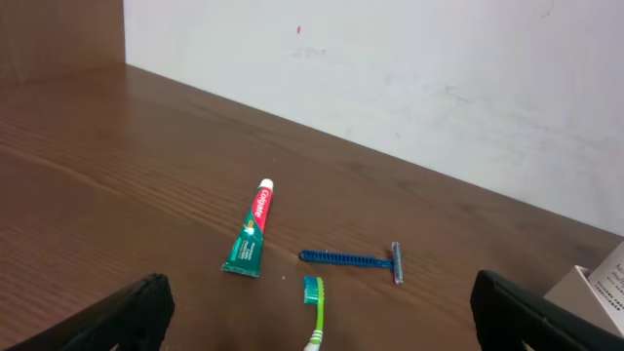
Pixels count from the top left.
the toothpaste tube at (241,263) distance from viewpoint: 29.6cm
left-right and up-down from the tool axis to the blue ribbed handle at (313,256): left 0.1cm, then down 15.0cm
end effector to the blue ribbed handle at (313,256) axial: 19.1cm
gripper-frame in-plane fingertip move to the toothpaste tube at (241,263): left 6.8cm, then down 13.1cm
